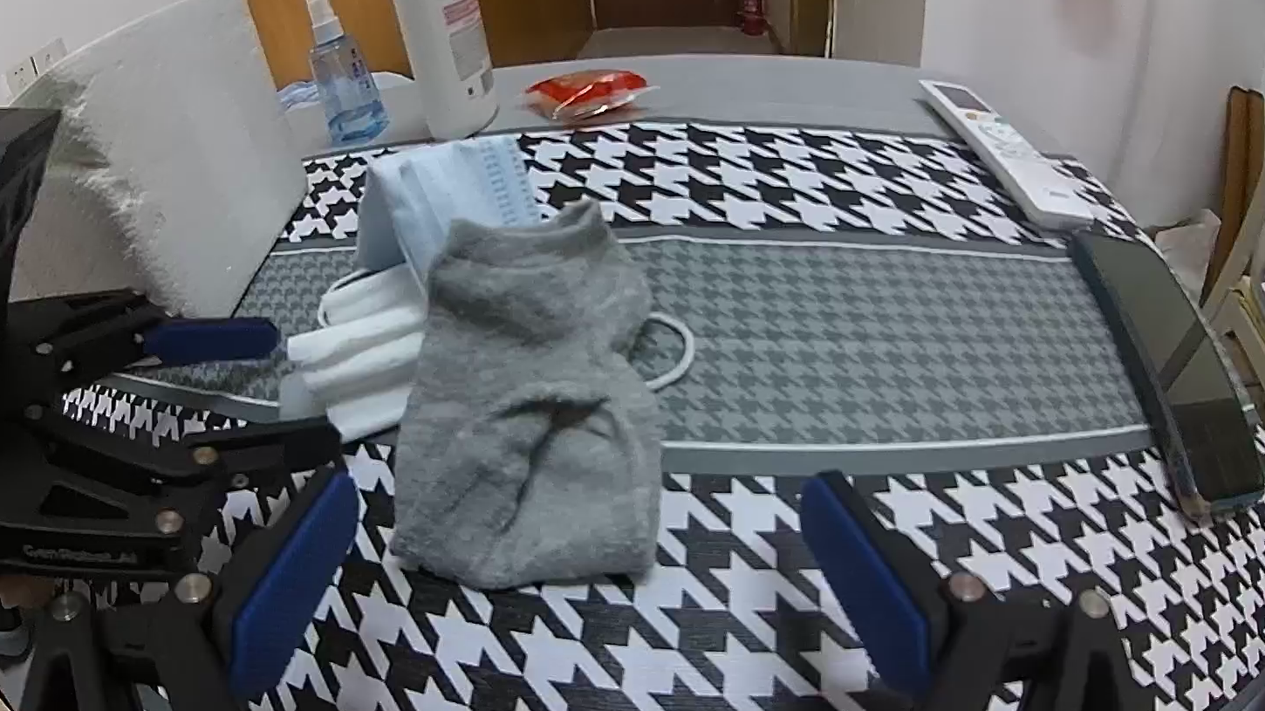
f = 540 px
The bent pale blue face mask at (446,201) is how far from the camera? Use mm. 163
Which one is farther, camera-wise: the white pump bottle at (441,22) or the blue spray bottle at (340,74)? blue spray bottle
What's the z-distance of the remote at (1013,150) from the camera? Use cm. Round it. 23
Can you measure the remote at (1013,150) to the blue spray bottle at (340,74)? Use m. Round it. 0.47
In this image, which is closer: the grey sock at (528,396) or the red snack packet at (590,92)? grey sock
